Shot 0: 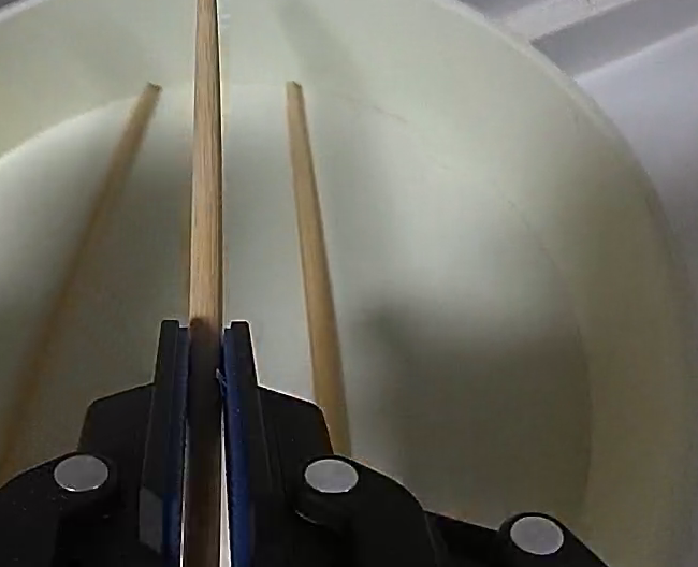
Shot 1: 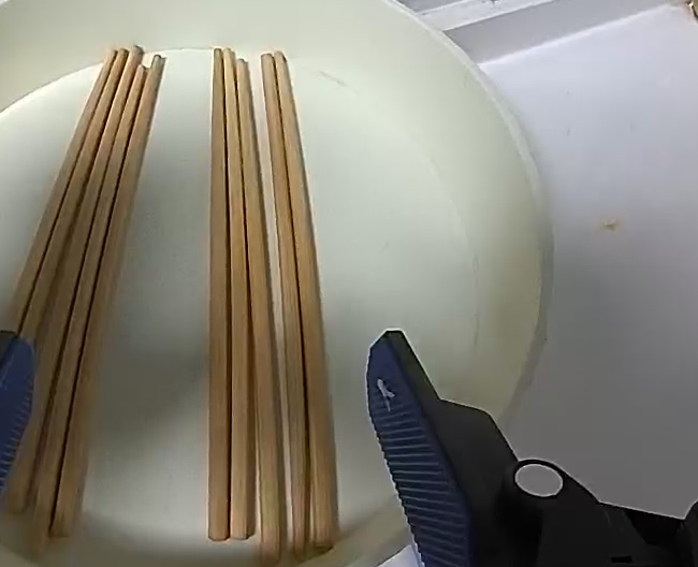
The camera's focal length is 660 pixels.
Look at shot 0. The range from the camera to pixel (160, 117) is 24.9 centimetres.
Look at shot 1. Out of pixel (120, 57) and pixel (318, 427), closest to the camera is pixel (318, 427).
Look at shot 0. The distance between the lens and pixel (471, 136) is 22.6 centimetres.
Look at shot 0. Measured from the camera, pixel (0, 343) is 20.7 centimetres away.
